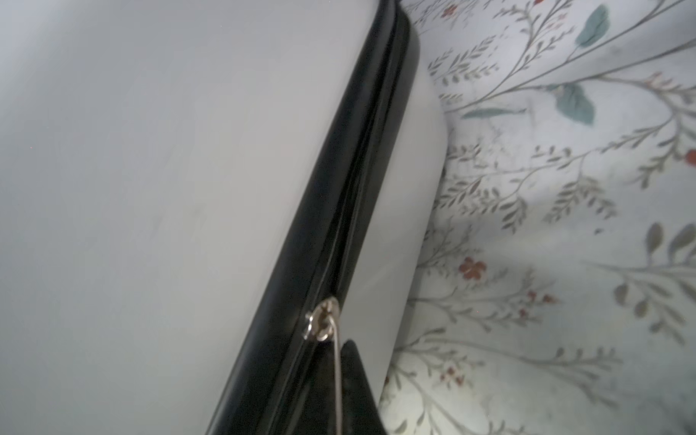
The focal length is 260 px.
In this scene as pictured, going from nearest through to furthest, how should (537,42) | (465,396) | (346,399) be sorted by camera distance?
(346,399), (465,396), (537,42)

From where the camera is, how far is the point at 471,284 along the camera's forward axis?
161 mm

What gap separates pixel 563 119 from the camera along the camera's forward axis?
160 millimetres

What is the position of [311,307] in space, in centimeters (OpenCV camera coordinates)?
(-1.3, 2.9, 8.9)

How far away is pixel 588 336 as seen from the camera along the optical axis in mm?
123

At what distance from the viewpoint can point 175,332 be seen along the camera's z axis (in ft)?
0.218

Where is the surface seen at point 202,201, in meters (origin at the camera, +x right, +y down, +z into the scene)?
(-0.038, -0.004, 0.065)

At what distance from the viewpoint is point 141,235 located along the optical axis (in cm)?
5.9

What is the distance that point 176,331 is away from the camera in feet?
0.219

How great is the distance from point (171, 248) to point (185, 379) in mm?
35

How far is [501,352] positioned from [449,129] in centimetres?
15.1

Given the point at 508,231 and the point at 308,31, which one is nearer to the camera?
the point at 308,31

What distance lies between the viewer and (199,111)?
63mm

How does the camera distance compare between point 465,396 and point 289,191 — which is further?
point 465,396

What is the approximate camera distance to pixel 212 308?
7.1 centimetres

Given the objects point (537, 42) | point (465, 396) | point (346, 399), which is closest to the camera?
point (346, 399)

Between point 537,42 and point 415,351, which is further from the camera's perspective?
point 537,42

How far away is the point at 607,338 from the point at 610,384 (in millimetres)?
17

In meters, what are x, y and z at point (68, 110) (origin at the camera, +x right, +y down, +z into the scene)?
(-0.059, -0.021, 0.052)

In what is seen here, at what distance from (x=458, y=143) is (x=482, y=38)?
0.099 m

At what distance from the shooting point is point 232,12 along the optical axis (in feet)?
0.220

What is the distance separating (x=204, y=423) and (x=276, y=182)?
6.9 cm

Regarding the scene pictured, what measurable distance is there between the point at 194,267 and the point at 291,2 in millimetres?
79
